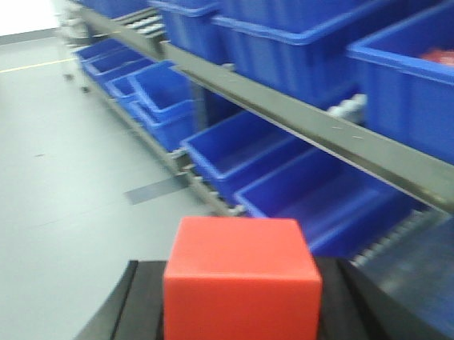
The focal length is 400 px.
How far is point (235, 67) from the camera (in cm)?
110.5
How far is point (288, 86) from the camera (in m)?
0.90
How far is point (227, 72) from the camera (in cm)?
113.4
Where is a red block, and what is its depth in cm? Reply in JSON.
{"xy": [242, 280], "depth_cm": 8.1}
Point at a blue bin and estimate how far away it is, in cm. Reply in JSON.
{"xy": [429, 106], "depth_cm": 58.9}
